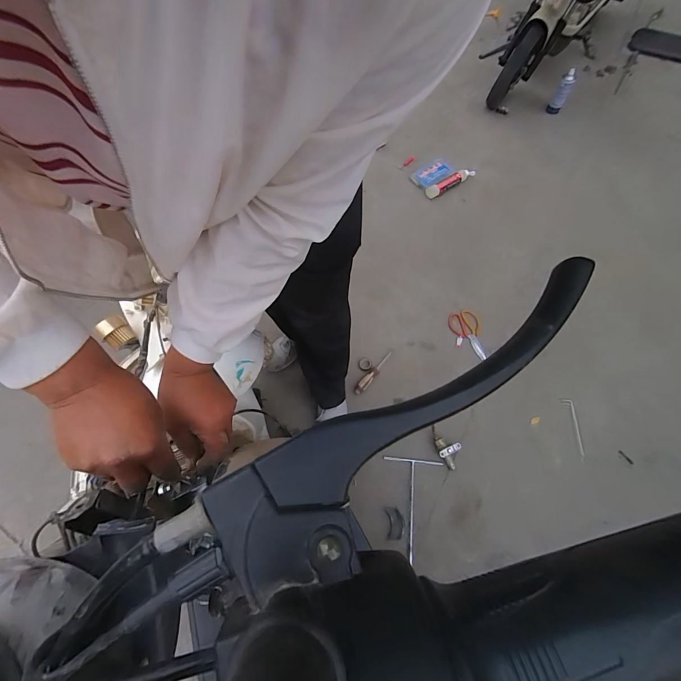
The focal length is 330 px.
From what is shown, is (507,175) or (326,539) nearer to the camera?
(326,539)

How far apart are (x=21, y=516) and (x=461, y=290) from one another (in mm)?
1687

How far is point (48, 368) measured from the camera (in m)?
0.249

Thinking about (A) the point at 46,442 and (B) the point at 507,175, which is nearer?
(A) the point at 46,442

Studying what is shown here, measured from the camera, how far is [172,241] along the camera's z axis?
0.256m

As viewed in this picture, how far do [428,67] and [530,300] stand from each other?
1.126m

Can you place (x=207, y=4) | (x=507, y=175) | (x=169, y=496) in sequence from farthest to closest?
(x=507, y=175) → (x=169, y=496) → (x=207, y=4)

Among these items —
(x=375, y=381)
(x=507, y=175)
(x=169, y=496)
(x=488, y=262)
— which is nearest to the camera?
(x=169, y=496)

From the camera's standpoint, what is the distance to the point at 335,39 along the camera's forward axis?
0.464 feet

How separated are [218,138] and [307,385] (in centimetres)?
101.2

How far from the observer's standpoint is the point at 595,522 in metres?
0.981

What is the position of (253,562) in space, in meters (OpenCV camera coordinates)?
(-0.024, 0.060, 0.090)

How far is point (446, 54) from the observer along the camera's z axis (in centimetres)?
18.5

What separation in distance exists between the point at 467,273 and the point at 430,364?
0.417 m

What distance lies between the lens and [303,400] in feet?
3.726

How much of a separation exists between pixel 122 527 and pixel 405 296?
1.261 metres

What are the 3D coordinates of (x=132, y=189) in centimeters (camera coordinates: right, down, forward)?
(-14.0, -10.2, 22.3)

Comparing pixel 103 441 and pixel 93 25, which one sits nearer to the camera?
pixel 93 25

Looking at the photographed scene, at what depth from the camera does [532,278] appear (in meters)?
1.196

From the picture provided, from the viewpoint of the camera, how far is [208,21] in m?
0.141

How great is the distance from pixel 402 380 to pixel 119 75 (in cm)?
112.0

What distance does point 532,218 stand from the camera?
1.398m

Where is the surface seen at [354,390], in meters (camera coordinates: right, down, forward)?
(0.048, 0.175, 1.165)
